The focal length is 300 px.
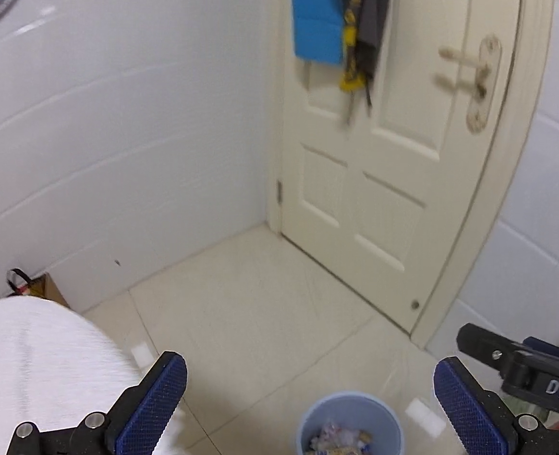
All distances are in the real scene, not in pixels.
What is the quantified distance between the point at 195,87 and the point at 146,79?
5.47 inches

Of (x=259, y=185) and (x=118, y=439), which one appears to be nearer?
(x=118, y=439)

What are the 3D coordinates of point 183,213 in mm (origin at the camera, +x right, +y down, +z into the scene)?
(-295, -47, 891)

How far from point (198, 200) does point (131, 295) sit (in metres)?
0.39

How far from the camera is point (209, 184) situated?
2.898 feet

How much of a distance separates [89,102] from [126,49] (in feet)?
0.54

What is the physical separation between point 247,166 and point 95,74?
540 mm

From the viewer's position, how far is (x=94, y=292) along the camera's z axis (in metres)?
0.86

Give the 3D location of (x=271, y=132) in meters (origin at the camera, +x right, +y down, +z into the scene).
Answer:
(-0.028, -0.289, 0.887)

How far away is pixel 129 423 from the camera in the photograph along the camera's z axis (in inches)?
2.51

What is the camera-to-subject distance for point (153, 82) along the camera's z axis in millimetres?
678

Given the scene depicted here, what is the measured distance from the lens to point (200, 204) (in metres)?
0.90

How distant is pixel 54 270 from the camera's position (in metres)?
0.77

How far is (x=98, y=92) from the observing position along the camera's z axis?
2.048 ft

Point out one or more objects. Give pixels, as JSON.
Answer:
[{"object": "handle", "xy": [480, 80]}, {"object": "white door", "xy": [385, 167]}, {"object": "white cloth", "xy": [20, 393]}, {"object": "light blue round bin", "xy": [351, 441]}, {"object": "cream floor tiles", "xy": [260, 311]}]

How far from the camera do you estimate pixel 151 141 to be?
0.75m

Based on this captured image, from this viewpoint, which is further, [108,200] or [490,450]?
[108,200]

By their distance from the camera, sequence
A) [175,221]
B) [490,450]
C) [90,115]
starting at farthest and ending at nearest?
[175,221] → [90,115] → [490,450]
